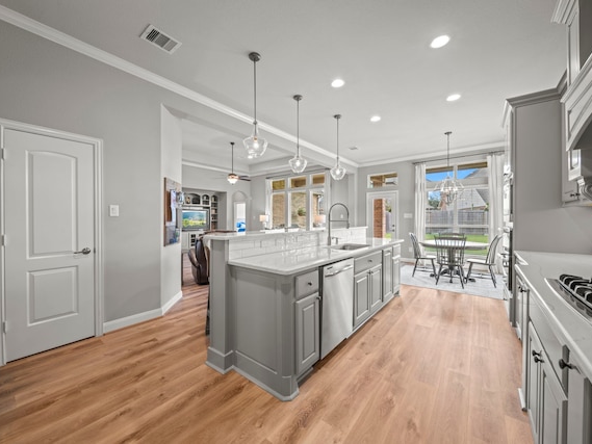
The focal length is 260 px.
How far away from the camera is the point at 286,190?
9416 mm

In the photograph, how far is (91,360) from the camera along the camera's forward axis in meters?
2.27

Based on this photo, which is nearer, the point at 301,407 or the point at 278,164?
the point at 301,407

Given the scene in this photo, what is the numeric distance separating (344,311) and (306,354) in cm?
65

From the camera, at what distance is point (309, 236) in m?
3.32

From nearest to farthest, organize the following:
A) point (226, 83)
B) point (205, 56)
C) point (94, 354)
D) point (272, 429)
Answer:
point (272, 429)
point (94, 354)
point (205, 56)
point (226, 83)

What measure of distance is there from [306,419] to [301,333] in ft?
1.69

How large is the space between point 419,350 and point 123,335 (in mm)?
3026

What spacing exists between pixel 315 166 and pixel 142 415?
25.0 ft

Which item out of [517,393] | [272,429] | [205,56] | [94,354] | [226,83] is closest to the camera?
[272,429]

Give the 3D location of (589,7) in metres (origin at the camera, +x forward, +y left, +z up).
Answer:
(1.63, -1.78, 1.30)

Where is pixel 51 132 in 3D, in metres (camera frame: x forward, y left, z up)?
(2.40, 2.29, 0.84)

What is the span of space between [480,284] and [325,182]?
4930 millimetres

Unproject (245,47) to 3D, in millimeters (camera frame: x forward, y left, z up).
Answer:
(2684, 527, 1800)

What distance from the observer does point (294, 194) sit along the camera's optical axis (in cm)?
933

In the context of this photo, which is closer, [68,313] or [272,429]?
[272,429]

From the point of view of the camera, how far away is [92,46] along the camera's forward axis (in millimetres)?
2604

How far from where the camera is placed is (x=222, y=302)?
86.0 inches

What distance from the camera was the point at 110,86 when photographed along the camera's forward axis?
9.22 ft

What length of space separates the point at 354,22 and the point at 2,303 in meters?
3.91

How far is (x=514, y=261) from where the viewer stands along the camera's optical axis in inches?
117

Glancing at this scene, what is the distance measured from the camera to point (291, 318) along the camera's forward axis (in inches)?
73.1
